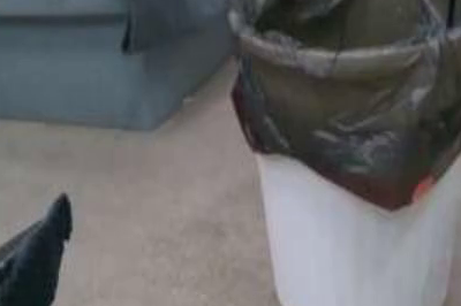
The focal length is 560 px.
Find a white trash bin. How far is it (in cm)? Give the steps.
Position in the image: (362, 269)
Endpoints: (270, 252), (451, 259)
Apparent size = √((451 - 270)² + (259 - 252)²) = 181 px
True size ≈ 19.3 cm
Distance from the camera = focal length × true size / apparent size = 560 × 19.3 / 181 = 59.7 cm
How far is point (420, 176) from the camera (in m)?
0.47
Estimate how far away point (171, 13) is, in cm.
104.7
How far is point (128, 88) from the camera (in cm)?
111.5
